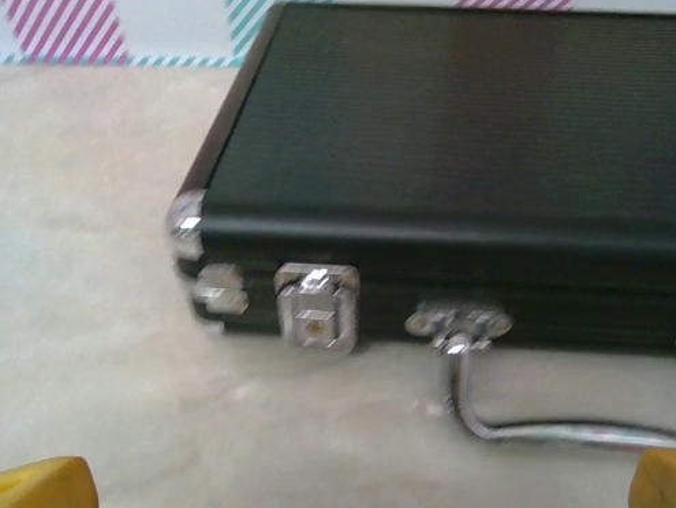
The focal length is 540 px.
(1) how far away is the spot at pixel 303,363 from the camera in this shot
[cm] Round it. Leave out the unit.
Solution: 21
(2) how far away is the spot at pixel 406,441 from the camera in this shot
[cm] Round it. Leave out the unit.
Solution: 18
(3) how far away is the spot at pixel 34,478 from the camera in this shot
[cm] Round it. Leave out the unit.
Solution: 8
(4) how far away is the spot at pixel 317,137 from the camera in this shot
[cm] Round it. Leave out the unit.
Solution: 21
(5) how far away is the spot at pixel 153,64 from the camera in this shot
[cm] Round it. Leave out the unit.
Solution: 46
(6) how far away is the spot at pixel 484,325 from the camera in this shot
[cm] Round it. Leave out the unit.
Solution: 18
